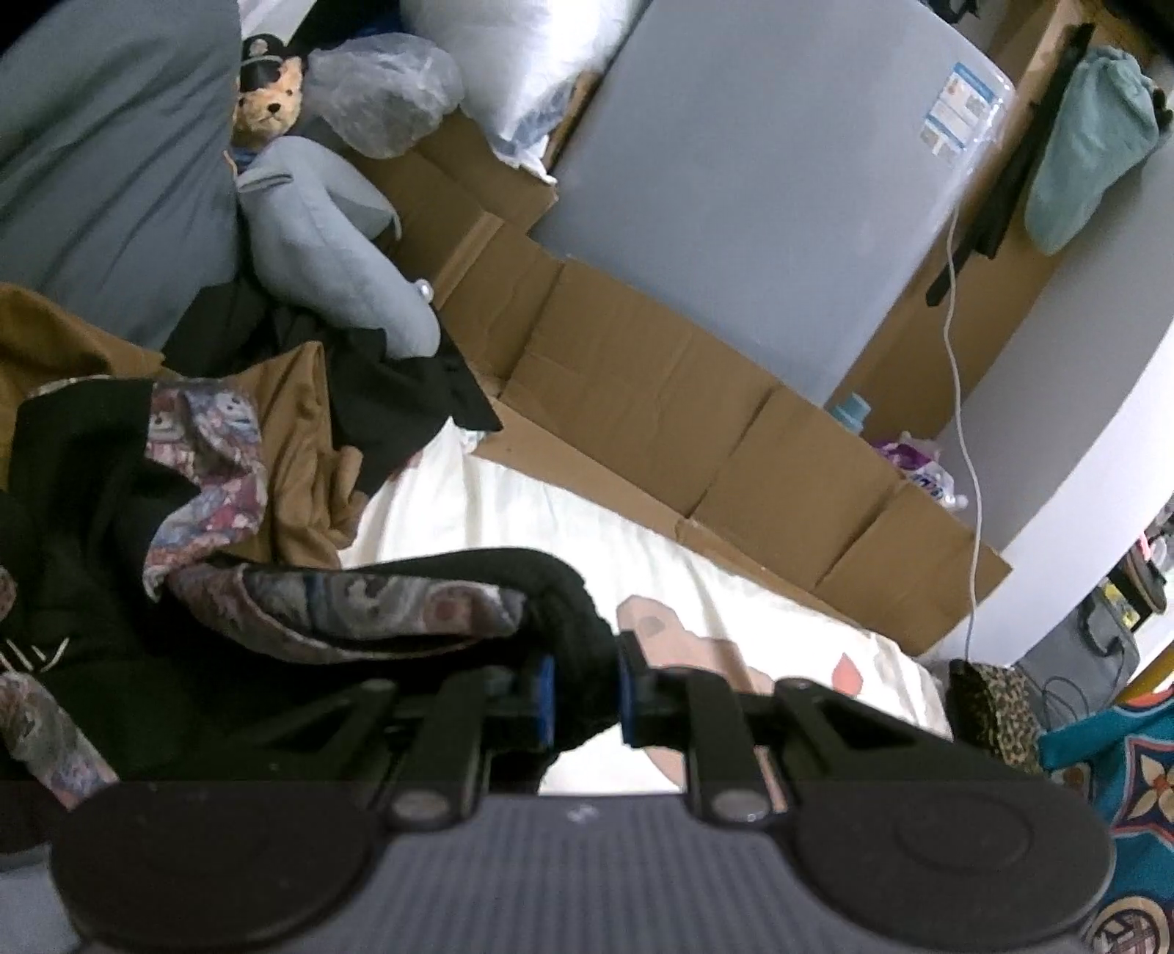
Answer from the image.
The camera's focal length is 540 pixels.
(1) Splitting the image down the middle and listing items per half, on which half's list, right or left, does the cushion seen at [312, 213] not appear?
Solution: Right.
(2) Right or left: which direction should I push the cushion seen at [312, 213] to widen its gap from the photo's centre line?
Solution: Left.
